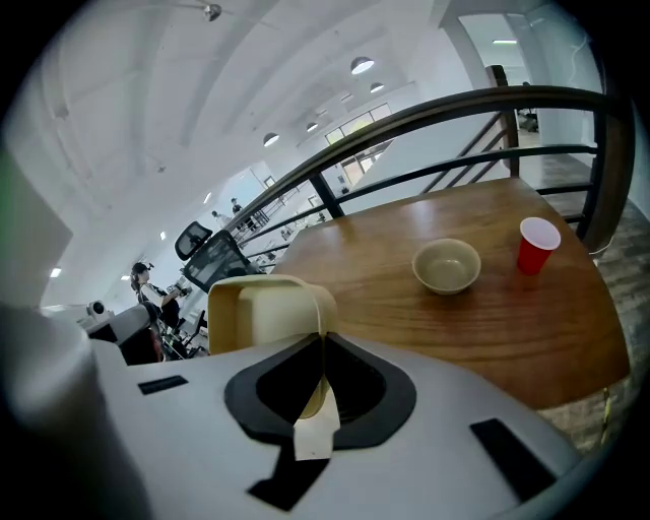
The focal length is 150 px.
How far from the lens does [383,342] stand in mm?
241

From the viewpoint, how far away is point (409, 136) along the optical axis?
4.414 ft

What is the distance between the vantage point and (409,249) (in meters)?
0.352

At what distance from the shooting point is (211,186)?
4.396 metres

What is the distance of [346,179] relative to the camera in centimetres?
709.7

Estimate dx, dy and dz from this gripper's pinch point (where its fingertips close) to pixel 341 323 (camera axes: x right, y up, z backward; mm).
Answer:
(51, -84, -209)

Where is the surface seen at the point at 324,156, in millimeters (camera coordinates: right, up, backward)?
(12, 424, -561)

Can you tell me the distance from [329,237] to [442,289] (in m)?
0.461

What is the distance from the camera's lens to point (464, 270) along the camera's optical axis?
0.235 metres

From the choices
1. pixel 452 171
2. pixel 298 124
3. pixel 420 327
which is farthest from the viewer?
pixel 298 124

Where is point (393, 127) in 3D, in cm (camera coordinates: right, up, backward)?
(24.0, 44.1, -38.9)

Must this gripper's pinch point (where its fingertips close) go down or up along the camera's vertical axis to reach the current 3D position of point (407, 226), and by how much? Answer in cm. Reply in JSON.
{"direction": "up", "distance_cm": 15.0}

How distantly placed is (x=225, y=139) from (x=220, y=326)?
592.4 centimetres

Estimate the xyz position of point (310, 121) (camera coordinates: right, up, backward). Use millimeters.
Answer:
(-463, 5759, -5084)

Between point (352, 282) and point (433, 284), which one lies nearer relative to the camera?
point (433, 284)

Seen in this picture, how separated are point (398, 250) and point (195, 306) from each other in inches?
73.17

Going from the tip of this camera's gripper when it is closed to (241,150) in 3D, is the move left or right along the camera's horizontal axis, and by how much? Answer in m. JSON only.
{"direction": "left", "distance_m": 2.791}

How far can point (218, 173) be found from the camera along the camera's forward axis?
427.8 cm

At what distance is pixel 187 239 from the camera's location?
98.0cm

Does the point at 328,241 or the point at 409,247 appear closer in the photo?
the point at 409,247

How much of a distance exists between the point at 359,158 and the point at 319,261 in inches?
304.04

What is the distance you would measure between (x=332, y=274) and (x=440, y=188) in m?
2.061

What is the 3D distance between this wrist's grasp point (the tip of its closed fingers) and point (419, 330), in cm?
21.7

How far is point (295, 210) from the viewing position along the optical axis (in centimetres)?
638.0

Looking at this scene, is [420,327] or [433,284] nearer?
[420,327]

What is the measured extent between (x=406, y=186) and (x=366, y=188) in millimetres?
1594

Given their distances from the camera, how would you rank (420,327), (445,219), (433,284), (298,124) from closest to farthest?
(420,327) → (433,284) → (445,219) → (298,124)
